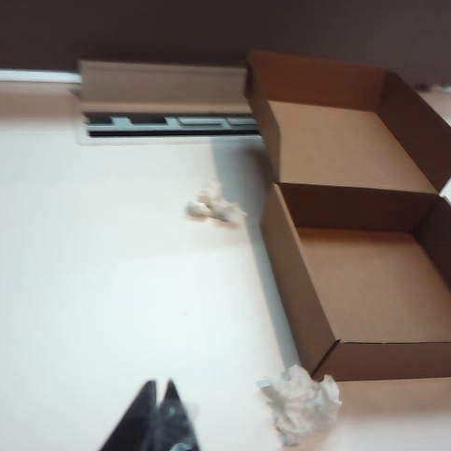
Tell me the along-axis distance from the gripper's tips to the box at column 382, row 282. 0.302 m
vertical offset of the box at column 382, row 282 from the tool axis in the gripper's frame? 0.190 m down
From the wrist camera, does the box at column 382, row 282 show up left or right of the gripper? Right
